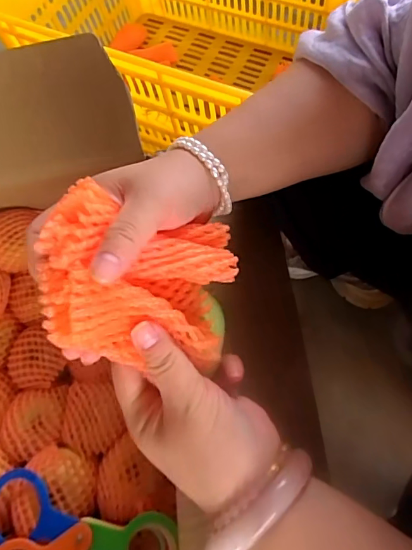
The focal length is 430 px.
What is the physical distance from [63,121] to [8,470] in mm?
380

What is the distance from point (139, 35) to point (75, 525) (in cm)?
97.4

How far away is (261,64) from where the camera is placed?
0.936 metres

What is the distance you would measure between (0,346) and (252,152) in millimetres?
449

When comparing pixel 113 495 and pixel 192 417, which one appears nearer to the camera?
pixel 192 417

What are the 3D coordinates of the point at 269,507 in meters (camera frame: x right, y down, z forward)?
(0.036, 0.116, 0.259)

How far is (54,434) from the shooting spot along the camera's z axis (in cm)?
55.4

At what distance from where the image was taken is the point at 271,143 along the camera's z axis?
11.92 inches

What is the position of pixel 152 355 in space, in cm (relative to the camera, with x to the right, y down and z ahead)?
(-2.9, 4.0, 26.5)

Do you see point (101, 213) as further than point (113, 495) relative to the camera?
No

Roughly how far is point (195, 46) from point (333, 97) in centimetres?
81.1

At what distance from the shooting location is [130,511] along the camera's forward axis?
19.86 inches

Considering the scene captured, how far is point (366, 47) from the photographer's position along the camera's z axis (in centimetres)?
29.0

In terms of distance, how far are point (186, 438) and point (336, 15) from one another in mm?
337

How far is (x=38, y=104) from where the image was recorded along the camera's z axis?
0.460 metres

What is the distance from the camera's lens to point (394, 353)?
0.749 meters

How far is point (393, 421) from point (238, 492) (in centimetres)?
57.5

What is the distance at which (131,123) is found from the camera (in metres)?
0.479

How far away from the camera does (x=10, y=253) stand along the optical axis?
0.553 metres

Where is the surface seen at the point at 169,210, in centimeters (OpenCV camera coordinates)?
(-2.2, -4.3, 26.0)
